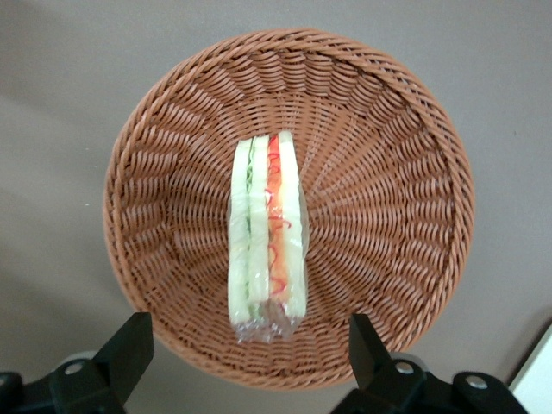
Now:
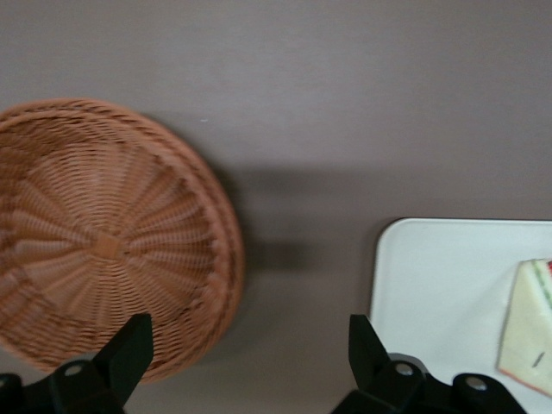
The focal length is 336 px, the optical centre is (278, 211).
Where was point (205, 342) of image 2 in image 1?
hidden
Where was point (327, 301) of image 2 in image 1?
[465, 365]
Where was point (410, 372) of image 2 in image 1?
on the gripper
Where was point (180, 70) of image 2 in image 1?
[452, 71]
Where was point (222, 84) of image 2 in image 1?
[486, 104]
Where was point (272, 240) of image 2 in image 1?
hidden
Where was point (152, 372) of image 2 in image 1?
[278, 378]
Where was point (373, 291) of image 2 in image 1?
[518, 374]
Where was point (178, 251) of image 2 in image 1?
[355, 254]
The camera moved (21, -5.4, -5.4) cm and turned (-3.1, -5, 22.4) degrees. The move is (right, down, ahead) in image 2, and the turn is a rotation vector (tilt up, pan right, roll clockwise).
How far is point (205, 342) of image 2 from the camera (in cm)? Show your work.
Same point in image 1: hidden, so can't triangulate
Depth by eye ~ 33.8 cm
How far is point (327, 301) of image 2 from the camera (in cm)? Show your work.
Same point in image 1: (465, 365)
Lens distortion: small
Corrected for the turn = (465, 365) rotated by (3.1, 5, -22.4) degrees = (545, 261)
Parallax in x = 545 - 327 = 218 px
Pixels from centre = 545 - 278 = 267 px
Depth = (focal length * move right - pixels from centre * move ahead) / parallax = (336 * 21 - 267 * (-5.4)) / 218 = (7056 - (-1441.8)) / 218 = 8497.8 / 218 = 39.0 cm
